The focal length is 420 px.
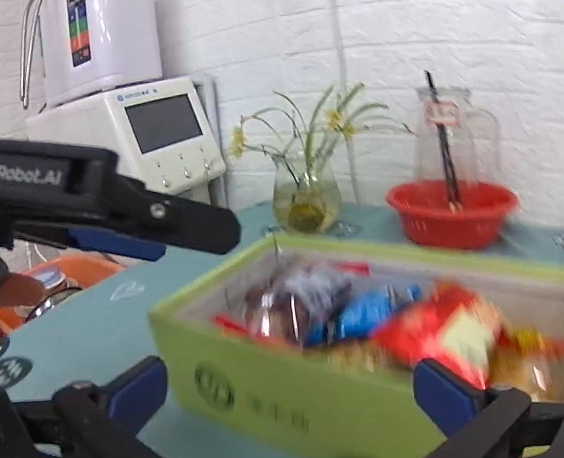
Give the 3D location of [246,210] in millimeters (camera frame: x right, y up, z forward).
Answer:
(-70, 37, 815)

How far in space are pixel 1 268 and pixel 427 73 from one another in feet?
1.918

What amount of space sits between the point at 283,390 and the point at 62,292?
1.954 ft

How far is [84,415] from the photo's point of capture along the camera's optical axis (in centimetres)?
7.2

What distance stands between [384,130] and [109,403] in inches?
26.24

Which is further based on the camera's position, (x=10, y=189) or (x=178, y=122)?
(x=178, y=122)

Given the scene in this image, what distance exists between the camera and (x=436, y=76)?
0.600 m

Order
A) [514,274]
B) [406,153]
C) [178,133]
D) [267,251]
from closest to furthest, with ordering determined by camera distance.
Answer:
1. [514,274]
2. [267,251]
3. [406,153]
4. [178,133]

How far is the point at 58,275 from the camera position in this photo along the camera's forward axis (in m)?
0.787

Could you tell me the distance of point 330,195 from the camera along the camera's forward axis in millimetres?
649

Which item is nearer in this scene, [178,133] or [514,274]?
[514,274]

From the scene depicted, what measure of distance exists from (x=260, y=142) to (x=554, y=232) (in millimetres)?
566

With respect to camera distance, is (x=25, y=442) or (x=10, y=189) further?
(x=10, y=189)

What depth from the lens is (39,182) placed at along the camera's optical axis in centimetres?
10.5

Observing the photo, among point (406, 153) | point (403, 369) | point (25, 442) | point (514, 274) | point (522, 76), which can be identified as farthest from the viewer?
point (406, 153)

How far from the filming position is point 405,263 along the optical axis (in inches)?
13.13

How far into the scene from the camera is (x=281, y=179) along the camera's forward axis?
26.13 inches

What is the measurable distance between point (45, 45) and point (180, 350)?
859 mm

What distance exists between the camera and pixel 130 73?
74.4 centimetres

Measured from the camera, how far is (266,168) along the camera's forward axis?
0.841 meters

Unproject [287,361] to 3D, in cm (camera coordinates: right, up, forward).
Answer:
(0.3, -7.1, 21.8)

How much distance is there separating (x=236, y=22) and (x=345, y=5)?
234mm

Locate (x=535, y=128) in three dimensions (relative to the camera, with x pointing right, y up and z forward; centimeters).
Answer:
(37.8, 16.0, 53.7)
